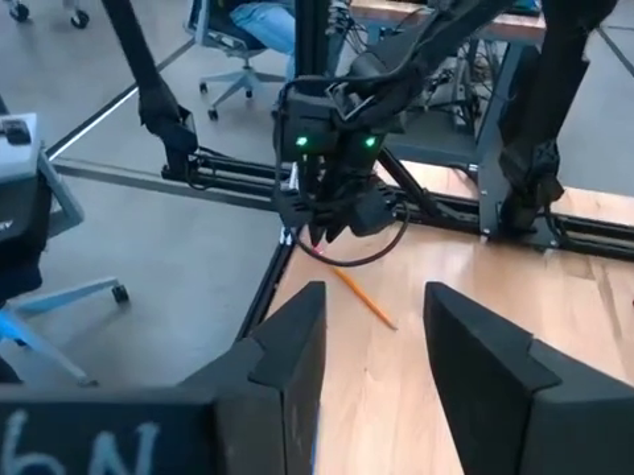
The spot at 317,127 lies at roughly 49 cm from the camera.
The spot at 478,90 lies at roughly 238 cm from the camera.
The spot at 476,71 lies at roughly 241 cm from the camera.
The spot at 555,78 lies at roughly 53 cm from the camera.
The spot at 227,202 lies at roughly 206 cm from the camera.
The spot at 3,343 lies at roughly 137 cm from the camera.
